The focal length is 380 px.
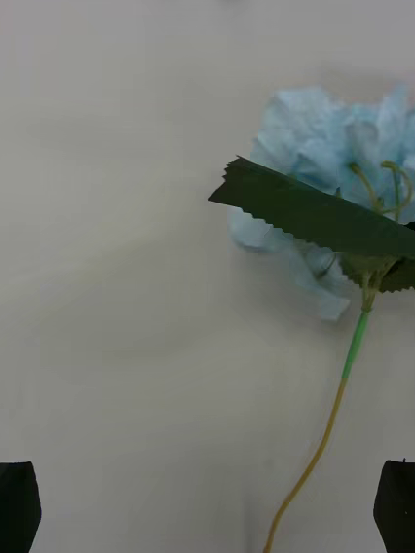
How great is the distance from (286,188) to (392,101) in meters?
0.07

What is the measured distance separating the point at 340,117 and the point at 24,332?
0.694 feet

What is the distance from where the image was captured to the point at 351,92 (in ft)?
0.88

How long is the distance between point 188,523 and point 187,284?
0.15m

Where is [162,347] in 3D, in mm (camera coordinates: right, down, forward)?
(-29, 45, 241)

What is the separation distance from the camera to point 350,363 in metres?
0.22

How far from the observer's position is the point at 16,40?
238 millimetres

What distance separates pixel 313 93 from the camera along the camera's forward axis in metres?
0.19

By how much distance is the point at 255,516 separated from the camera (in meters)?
0.24

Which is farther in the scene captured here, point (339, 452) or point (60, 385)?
point (339, 452)

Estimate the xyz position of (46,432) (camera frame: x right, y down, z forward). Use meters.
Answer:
(-0.098, 0.095, 0.229)

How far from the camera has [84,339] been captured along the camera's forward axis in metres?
0.23

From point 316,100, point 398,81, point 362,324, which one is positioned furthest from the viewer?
point 398,81

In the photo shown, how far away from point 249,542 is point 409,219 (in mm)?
222

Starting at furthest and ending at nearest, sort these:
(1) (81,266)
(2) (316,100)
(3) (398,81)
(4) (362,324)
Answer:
(3) (398,81), (1) (81,266), (4) (362,324), (2) (316,100)

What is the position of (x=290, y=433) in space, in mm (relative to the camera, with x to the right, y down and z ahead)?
(55, 105, 250)

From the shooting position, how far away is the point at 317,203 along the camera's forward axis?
156 mm

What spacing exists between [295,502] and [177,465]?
0.08 m

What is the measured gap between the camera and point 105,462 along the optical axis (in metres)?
0.23

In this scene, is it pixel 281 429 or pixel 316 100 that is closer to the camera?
pixel 316 100

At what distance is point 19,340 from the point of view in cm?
22.9

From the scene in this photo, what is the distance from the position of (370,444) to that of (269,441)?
7.3cm

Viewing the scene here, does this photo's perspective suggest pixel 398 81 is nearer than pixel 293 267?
No
